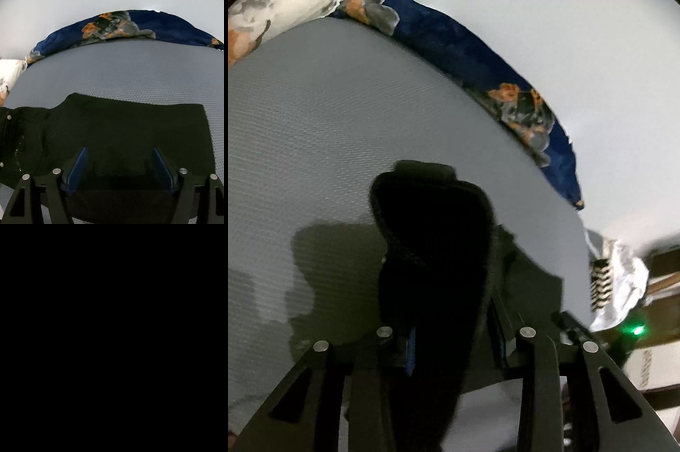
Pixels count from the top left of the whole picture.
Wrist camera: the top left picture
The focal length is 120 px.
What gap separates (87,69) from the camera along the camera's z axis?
320 millimetres

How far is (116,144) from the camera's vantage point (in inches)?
7.14

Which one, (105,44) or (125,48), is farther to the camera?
(105,44)

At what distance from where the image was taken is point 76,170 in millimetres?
82

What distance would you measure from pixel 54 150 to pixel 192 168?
0.250 metres

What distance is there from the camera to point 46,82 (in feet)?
1.121

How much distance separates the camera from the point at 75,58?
0.382 m

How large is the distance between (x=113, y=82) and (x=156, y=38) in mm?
285

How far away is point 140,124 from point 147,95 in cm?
7.1

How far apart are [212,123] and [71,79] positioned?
14.50 inches

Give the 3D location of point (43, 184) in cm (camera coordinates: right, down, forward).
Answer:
(-5.1, 5.2, 6.1)

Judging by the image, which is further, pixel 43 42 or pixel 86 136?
pixel 43 42

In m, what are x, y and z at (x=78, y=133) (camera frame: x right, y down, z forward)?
(-0.063, 0.039, 0.205)

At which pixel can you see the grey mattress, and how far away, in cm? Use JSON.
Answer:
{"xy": [139, 69], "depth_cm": 27.8}

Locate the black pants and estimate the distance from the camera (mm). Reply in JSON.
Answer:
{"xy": [120, 133], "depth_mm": 191}

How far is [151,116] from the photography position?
19.7cm

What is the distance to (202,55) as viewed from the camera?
0.933 feet

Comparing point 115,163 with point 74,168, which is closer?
point 74,168

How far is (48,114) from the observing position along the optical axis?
24.5cm
